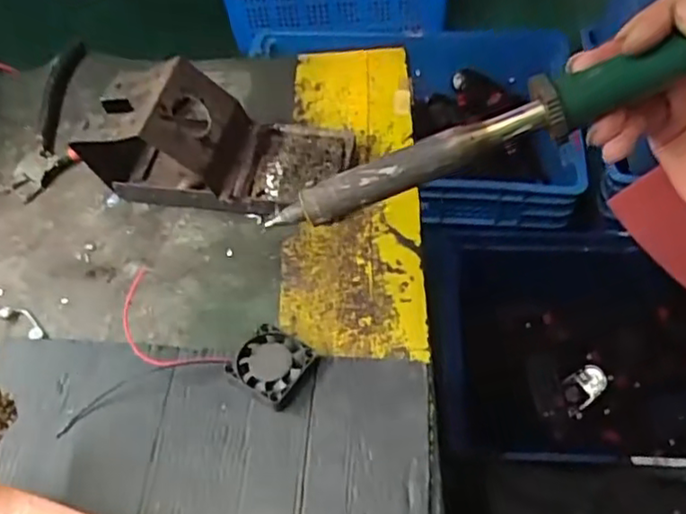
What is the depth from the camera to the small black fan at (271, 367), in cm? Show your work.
Opposite edges: (293, 335), (252, 395)
Physical size parallel to the image plane ~ 4.1 cm
Size in pixels = sqrt((293 - 252)**2 + (395 - 335)**2) = 73 px
Focal length ~ 670 px
Distance from the camera = focal length * physical size / size in pixels = 670 * 4.1 / 73 = 37.6 cm
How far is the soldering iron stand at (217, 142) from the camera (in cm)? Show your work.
Opposite edges: (117, 74), (341, 171)
Physical size parallel to the image plane ~ 16.4 cm
Size in pixels = sqrt((341 - 117)**2 + (171 - 74)**2) = 244 px
Distance from the camera = focal length * physical size / size in pixels = 670 * 16.4 / 244 = 45.0 cm
